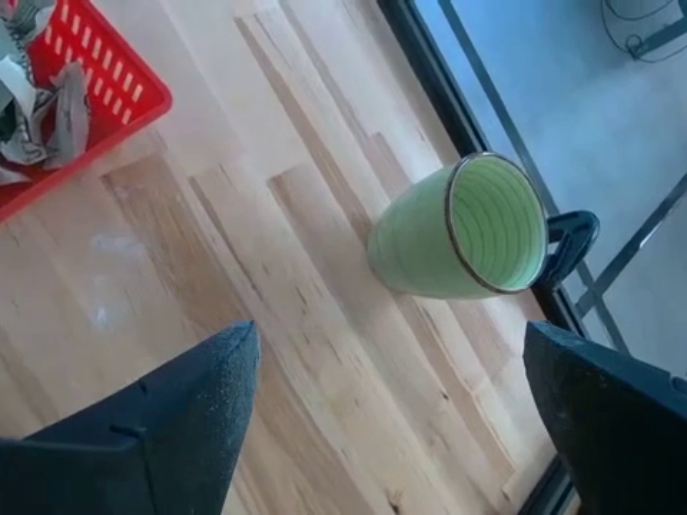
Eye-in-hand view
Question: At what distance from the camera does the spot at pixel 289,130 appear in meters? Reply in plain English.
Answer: The distance between the lens and the spot at pixel 289,130 is 0.34 m.

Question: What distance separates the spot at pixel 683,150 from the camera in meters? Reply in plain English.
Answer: The range from the camera to the spot at pixel 683,150 is 2.70 m.

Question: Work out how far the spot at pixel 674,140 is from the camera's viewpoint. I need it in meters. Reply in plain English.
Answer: In this image, the depth of the spot at pixel 674,140 is roughly 2.66 m.

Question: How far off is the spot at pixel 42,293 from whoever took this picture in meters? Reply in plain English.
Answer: The picture puts the spot at pixel 42,293 at a depth of 0.24 m.

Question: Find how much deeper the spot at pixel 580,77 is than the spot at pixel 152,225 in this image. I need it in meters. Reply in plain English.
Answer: Behind the spot at pixel 152,225, at a greater camera distance, sits the spot at pixel 580,77, by 2.01 m.

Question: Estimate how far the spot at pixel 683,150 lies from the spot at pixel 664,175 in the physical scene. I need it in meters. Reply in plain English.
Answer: Measured point to point, the spot at pixel 664,175 and the spot at pixel 683,150 are 0.34 m apart.

